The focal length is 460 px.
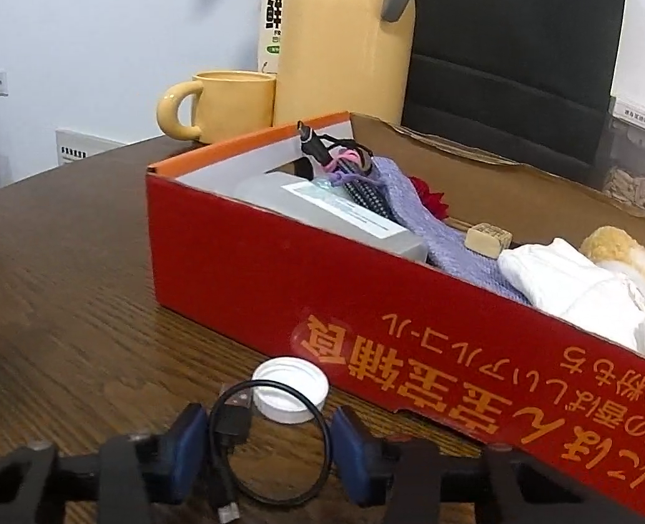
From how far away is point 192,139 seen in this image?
491 millimetres

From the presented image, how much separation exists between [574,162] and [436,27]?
8.81 inches

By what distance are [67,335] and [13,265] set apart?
0.295 feet

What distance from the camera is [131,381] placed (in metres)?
0.178

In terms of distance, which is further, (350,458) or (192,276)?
(192,276)

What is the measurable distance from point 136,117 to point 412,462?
3.383 ft

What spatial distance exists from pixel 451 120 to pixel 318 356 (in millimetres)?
429

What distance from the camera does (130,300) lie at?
0.744 feet

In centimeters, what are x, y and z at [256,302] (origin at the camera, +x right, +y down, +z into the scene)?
(-2.7, 1.7, 19.0)

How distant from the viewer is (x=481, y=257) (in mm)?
231

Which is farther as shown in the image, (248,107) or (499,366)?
(248,107)

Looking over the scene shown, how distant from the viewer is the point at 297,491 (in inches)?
5.70

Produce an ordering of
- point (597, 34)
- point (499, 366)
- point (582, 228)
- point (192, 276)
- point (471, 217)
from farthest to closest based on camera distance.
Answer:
point (597, 34) → point (471, 217) → point (582, 228) → point (192, 276) → point (499, 366)

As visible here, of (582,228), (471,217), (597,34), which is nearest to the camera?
(582,228)

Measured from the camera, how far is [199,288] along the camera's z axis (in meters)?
0.204

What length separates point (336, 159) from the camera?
269 millimetres

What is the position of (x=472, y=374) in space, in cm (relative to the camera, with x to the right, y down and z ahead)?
(5.3, 3.8, 15.4)

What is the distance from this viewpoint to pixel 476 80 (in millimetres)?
495

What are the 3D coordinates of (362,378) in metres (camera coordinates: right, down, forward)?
(0.016, 0.046, 0.180)

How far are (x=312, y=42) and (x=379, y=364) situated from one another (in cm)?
35.9

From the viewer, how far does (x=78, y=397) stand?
0.164 m

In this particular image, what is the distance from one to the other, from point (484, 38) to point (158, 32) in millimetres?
662

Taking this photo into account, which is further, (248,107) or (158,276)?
(248,107)
